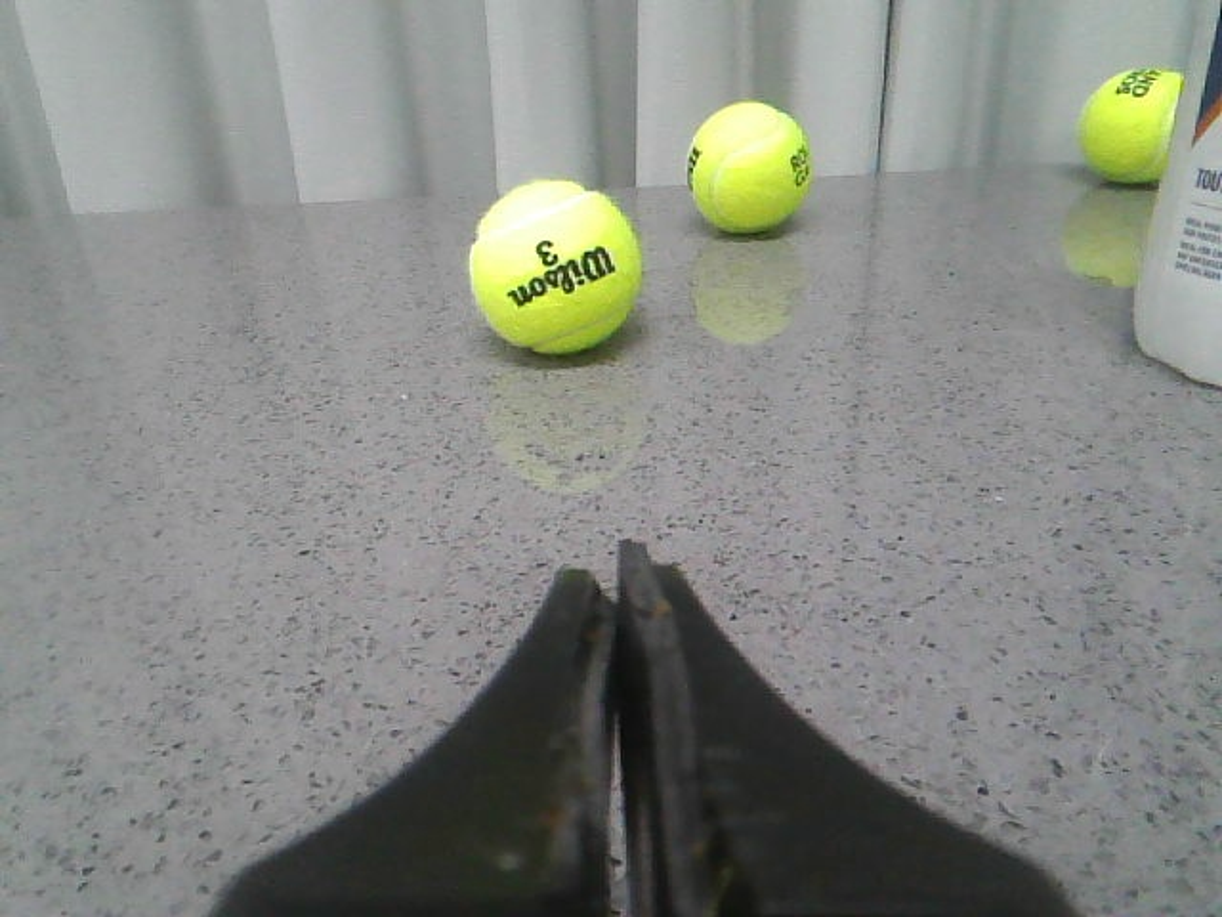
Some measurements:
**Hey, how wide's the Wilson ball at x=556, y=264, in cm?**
6.5 cm

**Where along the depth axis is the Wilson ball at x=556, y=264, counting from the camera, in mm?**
339 mm

